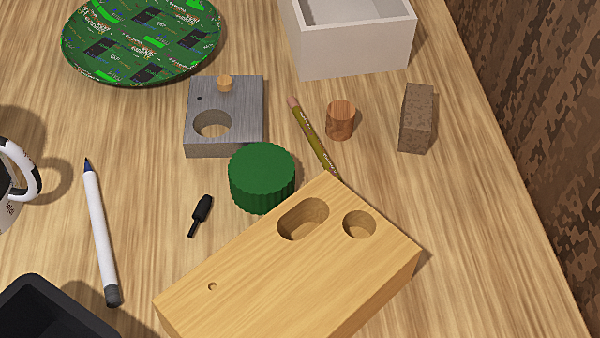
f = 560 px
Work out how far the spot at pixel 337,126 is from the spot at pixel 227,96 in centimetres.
10.6cm
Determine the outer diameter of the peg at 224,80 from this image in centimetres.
1.5cm
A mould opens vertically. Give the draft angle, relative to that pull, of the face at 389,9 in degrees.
0 degrees
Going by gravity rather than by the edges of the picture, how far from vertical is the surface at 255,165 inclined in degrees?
90 degrees
